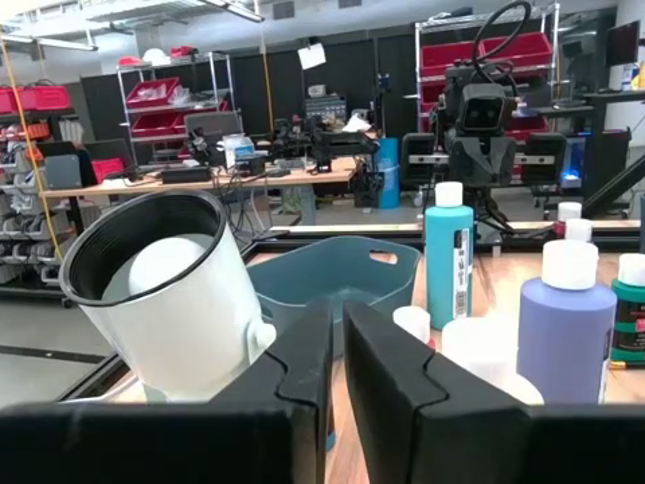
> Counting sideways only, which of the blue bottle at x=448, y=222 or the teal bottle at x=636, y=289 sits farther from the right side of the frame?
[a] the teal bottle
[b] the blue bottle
b
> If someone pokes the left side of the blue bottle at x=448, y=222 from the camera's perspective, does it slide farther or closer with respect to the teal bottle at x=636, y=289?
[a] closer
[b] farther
a
